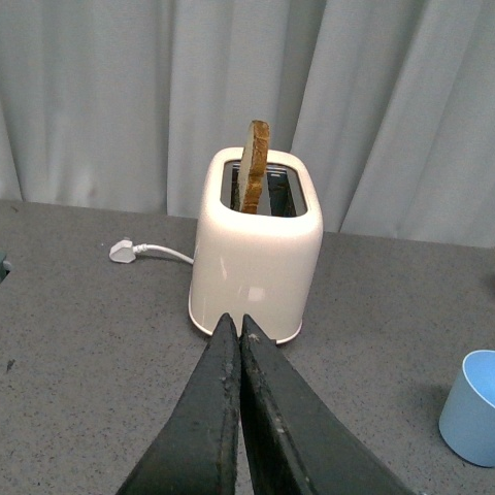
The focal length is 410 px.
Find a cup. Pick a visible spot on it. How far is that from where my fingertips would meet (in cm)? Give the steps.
Where the fingertips would meet: at (228, 340), depth ≈ 10.2 cm
Cup: at (480, 423), depth ≈ 35.0 cm
Ahead = object depth - fingertip depth = 35.0 - 10.2 = 24.8 cm
Right of the fingertips ≈ 23.8 cm
Down from the fingertips ≈ 12.4 cm
Total distance = √(ahead² + right² + down²) = √(24.8² + 23.8² + 12.4²) = 36.5 cm
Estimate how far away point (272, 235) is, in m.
0.391
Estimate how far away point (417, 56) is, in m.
0.538
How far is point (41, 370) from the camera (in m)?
0.438
